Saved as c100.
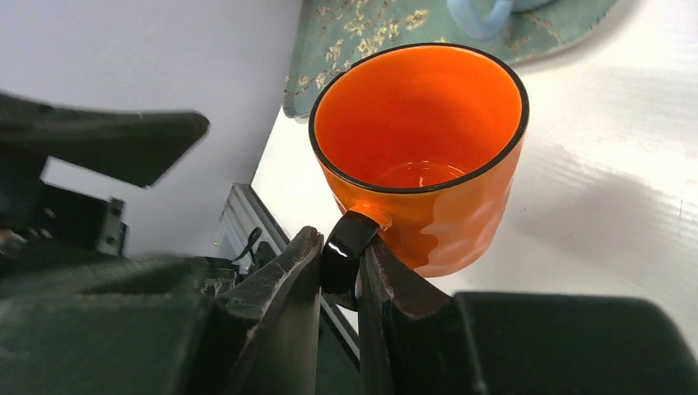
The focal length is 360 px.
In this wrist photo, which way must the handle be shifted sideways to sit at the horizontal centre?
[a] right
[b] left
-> [b] left
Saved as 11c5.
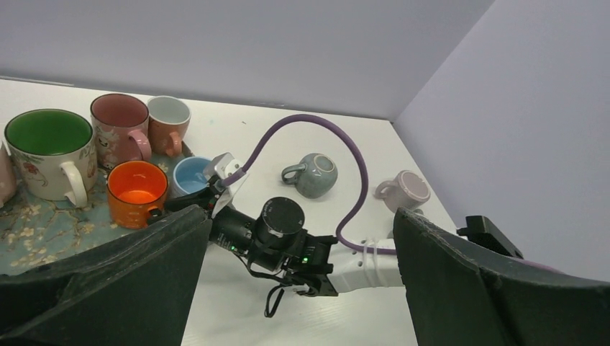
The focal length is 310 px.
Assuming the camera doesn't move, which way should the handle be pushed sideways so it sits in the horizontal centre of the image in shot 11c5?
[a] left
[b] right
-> [b] right
